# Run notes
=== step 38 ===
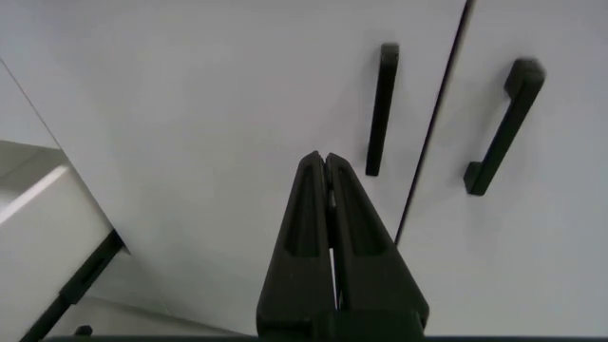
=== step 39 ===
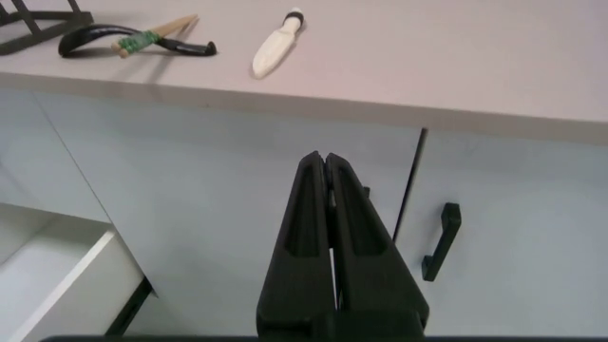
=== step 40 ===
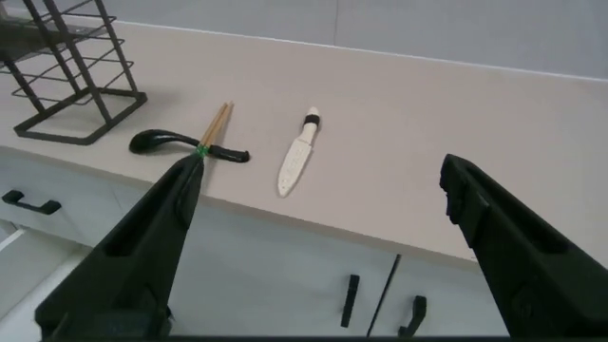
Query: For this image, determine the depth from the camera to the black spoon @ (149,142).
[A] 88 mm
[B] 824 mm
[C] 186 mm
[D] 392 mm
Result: [D] 392 mm
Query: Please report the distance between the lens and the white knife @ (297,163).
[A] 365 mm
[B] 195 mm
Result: [A] 365 mm
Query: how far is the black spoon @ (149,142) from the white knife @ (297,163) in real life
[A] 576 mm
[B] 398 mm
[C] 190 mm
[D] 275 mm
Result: [C] 190 mm
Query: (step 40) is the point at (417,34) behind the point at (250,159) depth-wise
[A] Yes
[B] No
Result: [A] Yes
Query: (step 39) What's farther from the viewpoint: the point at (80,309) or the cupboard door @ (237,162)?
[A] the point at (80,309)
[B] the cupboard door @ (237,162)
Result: [A] the point at (80,309)
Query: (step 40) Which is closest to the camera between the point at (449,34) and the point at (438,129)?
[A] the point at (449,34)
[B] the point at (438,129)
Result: [B] the point at (438,129)
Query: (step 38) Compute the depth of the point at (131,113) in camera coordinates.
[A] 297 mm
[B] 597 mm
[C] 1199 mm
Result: [A] 297 mm
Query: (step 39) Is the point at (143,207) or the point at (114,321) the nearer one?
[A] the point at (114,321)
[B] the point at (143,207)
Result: [B] the point at (143,207)
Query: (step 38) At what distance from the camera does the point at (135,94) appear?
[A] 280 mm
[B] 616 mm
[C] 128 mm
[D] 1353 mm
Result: [A] 280 mm
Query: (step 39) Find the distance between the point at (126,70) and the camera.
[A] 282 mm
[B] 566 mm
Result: [A] 282 mm
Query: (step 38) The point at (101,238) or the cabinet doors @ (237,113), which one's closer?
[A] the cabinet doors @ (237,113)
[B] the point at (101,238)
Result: [A] the cabinet doors @ (237,113)
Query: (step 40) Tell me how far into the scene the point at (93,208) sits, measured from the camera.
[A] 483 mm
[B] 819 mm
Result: [A] 483 mm
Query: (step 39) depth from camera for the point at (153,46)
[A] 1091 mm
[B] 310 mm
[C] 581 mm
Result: [B] 310 mm
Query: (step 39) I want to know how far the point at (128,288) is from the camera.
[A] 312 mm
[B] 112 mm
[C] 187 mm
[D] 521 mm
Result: [D] 521 mm
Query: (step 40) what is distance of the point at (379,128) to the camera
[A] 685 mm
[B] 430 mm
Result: [B] 430 mm
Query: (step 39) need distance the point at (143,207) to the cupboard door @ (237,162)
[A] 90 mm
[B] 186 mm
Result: [B] 186 mm
